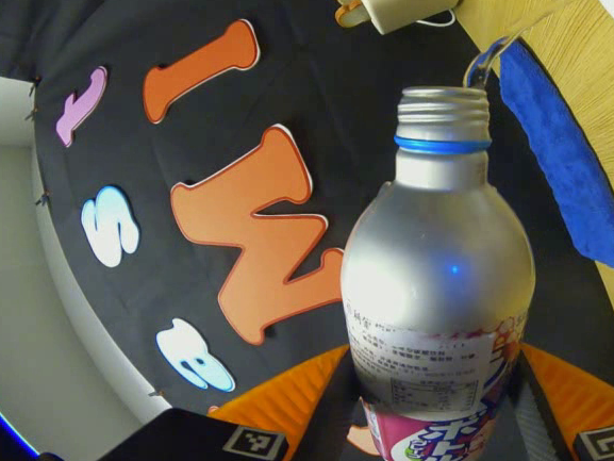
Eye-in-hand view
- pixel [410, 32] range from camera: 47.0 centimeters
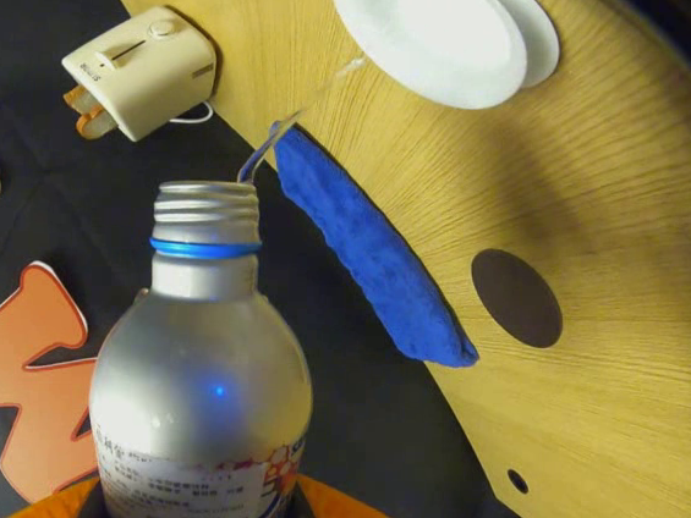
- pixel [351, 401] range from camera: 51.8 centimeters
